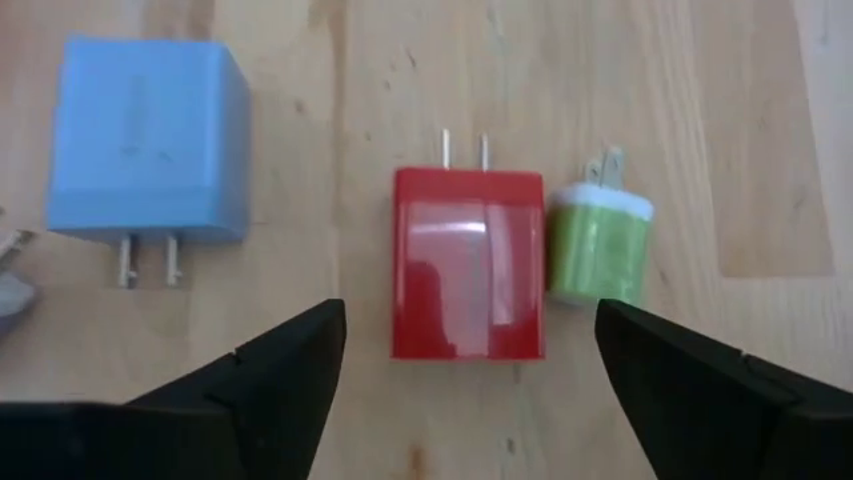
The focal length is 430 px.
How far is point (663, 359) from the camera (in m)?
0.079
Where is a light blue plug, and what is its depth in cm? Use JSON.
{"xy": [148, 139], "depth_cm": 11.5}
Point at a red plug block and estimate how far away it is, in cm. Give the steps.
Pixel: (467, 262)
Opposite edges: (467, 357), (469, 170)
Apparent size = sqrt((469 - 467)**2 + (357 - 170)**2) = 187 px
Physical size ~ 5.2 cm
Depth = focal length * physical size / apparent size = 430 * 5.2 / 187 = 12.0 cm
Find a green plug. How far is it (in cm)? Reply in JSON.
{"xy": [599, 247], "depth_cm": 12.6}
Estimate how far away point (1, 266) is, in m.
0.129
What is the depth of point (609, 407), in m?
0.147
